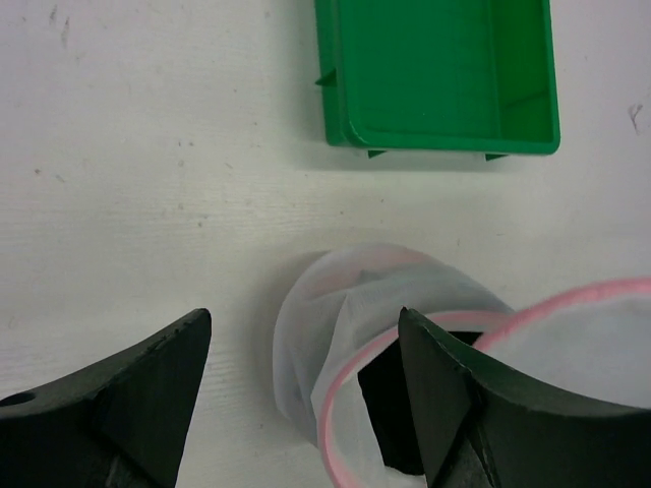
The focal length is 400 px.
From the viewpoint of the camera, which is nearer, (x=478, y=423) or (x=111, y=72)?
(x=478, y=423)

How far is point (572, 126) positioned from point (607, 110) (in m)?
0.093

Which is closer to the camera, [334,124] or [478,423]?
[478,423]

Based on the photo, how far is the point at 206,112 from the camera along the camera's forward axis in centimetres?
29.2

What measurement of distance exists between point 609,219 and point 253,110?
51.0cm

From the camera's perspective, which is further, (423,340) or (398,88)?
(398,88)

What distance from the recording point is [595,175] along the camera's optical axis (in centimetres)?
53.1

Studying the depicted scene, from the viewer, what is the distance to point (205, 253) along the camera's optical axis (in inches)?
11.36

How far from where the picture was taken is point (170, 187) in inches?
10.97

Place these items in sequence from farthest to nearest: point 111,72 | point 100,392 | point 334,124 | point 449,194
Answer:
point 449,194, point 334,124, point 111,72, point 100,392

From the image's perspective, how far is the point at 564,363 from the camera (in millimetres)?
197

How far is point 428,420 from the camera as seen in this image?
4.28 inches

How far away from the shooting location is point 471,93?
1.376 feet

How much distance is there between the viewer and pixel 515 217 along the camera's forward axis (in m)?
0.450

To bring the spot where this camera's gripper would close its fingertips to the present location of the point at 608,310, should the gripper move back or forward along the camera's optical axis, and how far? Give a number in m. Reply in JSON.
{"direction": "forward", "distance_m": 0.037}

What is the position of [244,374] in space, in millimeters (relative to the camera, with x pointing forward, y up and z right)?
(299, -96, -66)

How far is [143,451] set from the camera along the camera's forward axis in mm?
91

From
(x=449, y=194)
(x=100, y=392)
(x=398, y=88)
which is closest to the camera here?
(x=100, y=392)

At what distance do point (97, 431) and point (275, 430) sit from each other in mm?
262

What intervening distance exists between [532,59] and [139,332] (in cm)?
43.8

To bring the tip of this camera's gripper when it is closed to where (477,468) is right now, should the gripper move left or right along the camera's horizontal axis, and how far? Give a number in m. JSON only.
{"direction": "right", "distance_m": 0.036}

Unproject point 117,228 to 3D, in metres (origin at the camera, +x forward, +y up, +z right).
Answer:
(0.262, 0.013, -0.143)

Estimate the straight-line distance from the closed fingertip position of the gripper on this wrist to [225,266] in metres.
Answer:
0.163

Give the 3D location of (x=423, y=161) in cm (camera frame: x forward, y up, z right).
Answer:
(38.8, 8.4, 9.0)

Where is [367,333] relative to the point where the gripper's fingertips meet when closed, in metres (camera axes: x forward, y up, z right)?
(0.087, -0.027, 0.029)

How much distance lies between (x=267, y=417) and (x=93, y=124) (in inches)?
9.55

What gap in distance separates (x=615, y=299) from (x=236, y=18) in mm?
313
